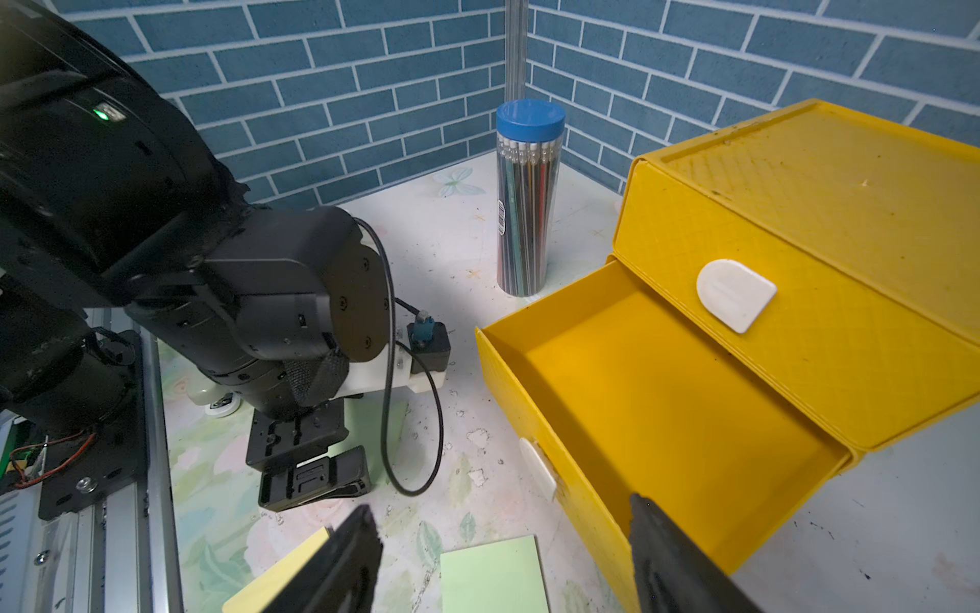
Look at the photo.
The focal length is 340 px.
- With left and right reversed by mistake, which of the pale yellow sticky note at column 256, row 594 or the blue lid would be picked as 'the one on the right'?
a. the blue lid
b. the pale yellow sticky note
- b
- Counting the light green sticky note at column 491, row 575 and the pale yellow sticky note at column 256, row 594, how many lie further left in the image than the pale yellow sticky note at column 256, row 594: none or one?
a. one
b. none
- b
